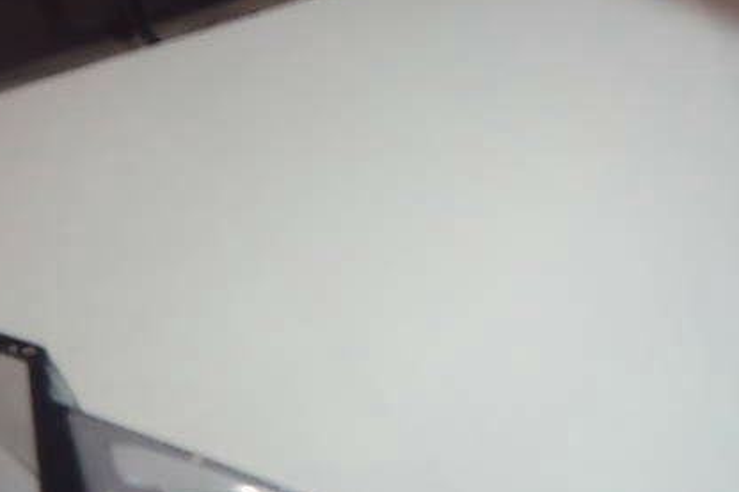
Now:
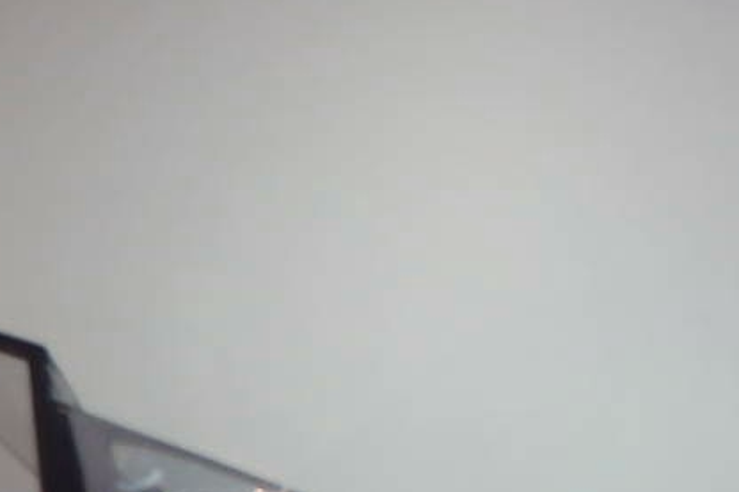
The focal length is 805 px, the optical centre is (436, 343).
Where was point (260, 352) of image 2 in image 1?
[495, 388]
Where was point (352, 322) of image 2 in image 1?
[558, 379]
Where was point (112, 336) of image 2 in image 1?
[394, 363]
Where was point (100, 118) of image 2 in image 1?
[375, 211]
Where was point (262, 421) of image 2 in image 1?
[497, 432]
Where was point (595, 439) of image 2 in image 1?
[721, 477]
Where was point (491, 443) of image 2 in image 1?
[650, 469]
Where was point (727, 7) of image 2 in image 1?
out of view
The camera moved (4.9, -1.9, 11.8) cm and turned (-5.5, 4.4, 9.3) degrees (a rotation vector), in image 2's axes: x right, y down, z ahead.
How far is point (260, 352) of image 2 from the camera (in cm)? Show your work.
In image 1: (495, 388)
Lens distortion: small
Without the rotation = (495, 388) rotated by (5.5, -4.4, -9.3) degrees = (434, 306)
Shift in x = 434 - 260 = 174 px
Pixels from centre = 434 - 436 = -2 px
Depth = (focal length * move right - pixels from centre * move ahead) / shift = (805 * 4.9 - (-2) * 11.8) / 174 = (3944.5 - (-23.6)) / 174 = 3968.1 / 174 = 22.8 cm
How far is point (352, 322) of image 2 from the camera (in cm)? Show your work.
In image 1: (558, 379)
Lens distortion: small
Without the rotation = (558, 379) rotated by (5.5, -4.4, -9.3) degrees = (494, 287)
Shift in x = 494 - 352 = 142 px
Pixels from centre = 494 - 436 = 58 px
Depth = (focal length * move right - pixels from centre * move ahead) / shift = (805 * 4.9 - 58 * 11.8) / 142 = (3944.5 - 684.4) / 142 = 3260.1 / 142 = 23.0 cm
